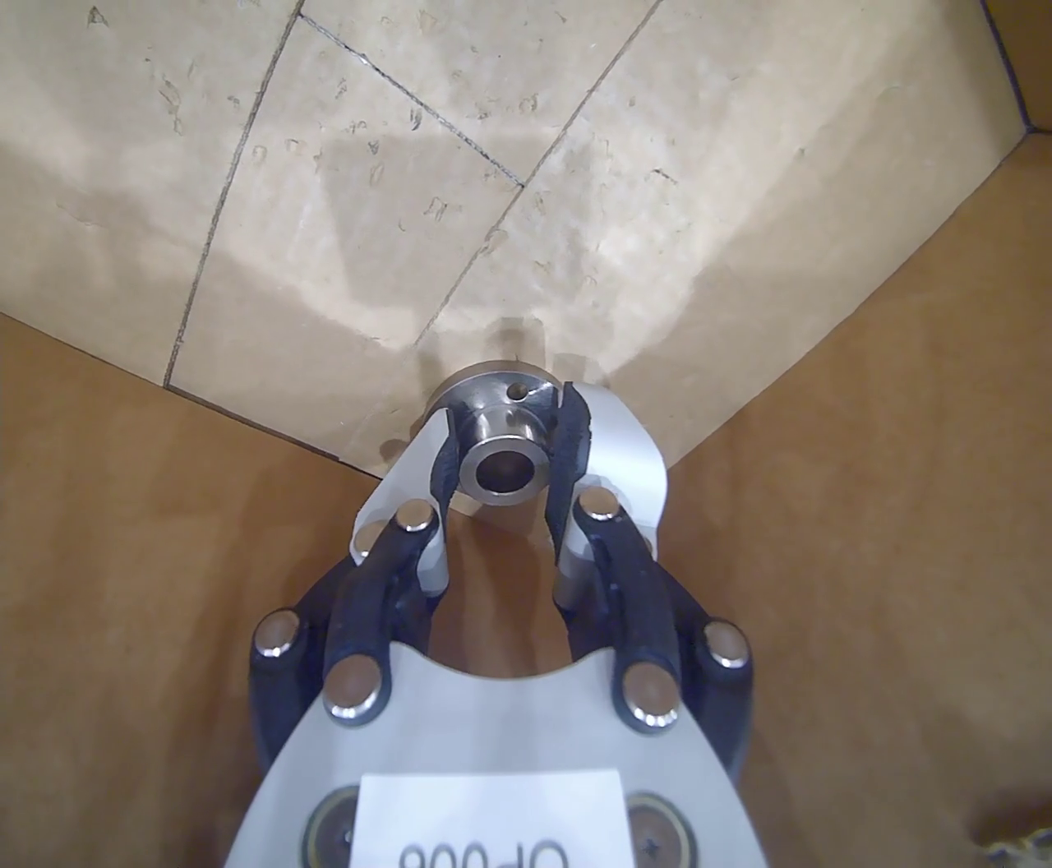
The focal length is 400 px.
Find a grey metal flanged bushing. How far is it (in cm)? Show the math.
Location: (502, 405)
Edge pixels: (479, 502), (498, 361)
Span in pixels = sqrt((498 - 479)**2 + (502 - 361)**2) = 142 px
Physical span ~ 4.7 cm
Distance = focal length * physical span / span in pixels = 400 * 4.7 / 142 = 13.2 cm
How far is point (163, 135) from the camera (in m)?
0.09
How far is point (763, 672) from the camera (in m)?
0.10
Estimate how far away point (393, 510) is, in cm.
9.3
